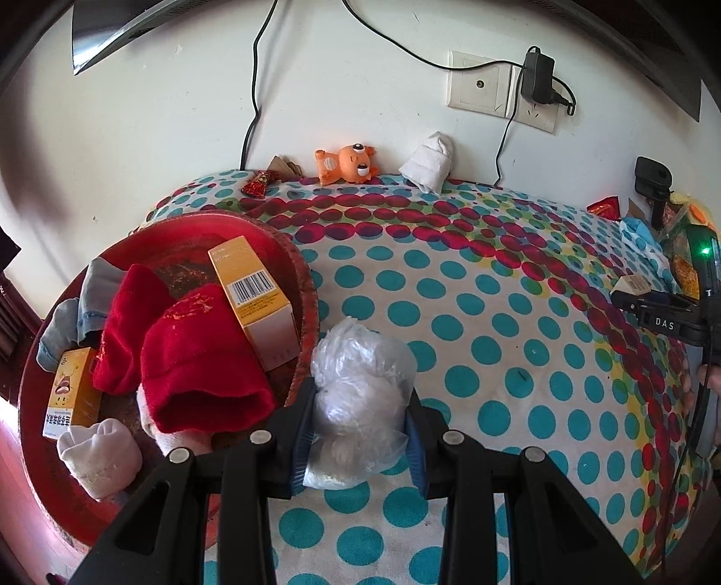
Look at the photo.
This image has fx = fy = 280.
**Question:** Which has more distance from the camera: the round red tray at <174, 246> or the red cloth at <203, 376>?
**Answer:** The round red tray

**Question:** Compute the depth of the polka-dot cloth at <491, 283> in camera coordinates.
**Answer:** 22.9 cm

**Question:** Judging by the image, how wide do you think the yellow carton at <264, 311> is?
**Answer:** 2.9 cm

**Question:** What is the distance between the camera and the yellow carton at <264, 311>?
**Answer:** 14.3 cm

